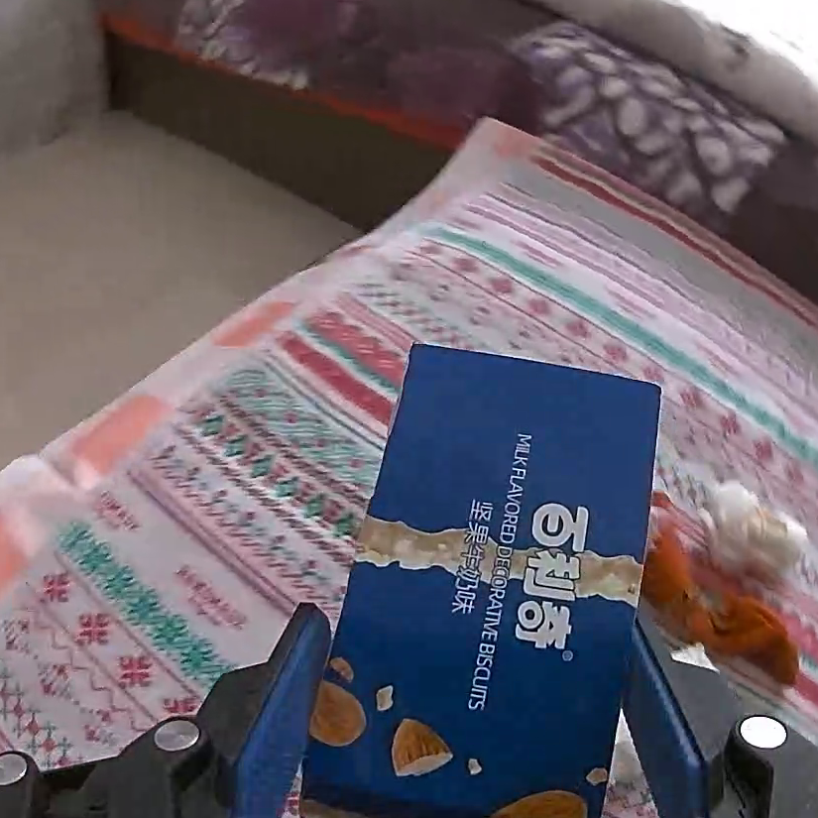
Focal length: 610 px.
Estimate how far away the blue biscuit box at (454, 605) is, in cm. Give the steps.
Actual span ≈ 5.3 cm
Opposite edges: (348, 586), (630, 637)
Span in pixels = √((630 − 348)² + (637 − 586)²) = 287 px
Depth = focal length × actual span ÷ span in pixels = 610 × 5.3 ÷ 287 = 11.3 cm
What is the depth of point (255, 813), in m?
0.070
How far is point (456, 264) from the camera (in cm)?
39.1
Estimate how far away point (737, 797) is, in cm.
6.7
